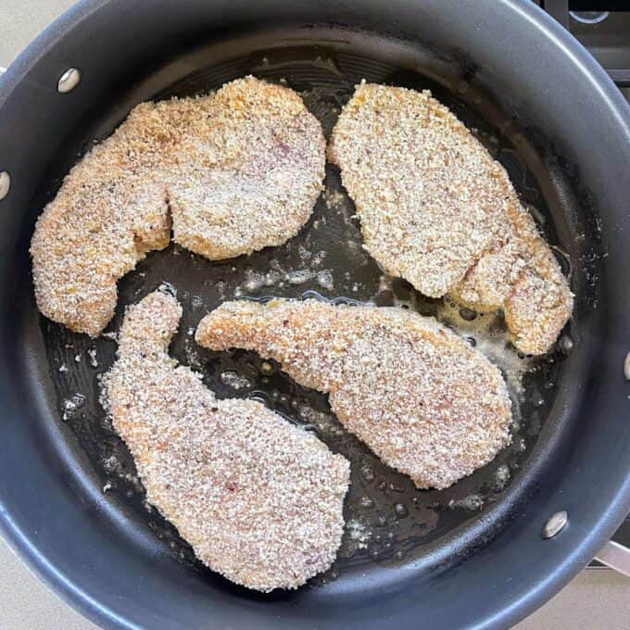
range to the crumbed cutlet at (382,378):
20.1in
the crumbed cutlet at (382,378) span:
5.9in
